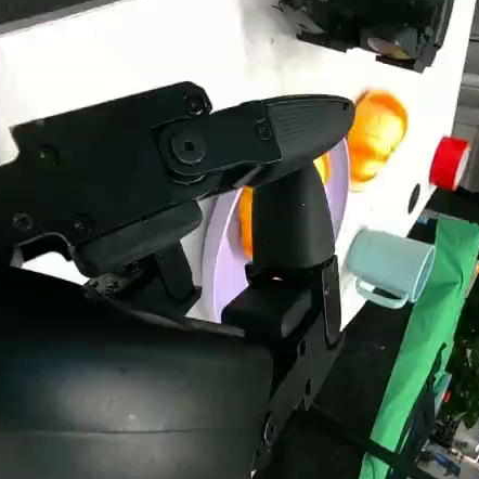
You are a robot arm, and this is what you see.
What's the actual width across the mug seen at (389, 266) in inches?

4.6

i need the depth for the plate seen at (215, 266)
Report lengths in inches.

10.6

Q: distance between the plate seen at (215, 266) and the mug seen at (389, 266) in inches?

12.7

i need the depth for the mug seen at (389, 266)
Report lengths in inches.

21.1

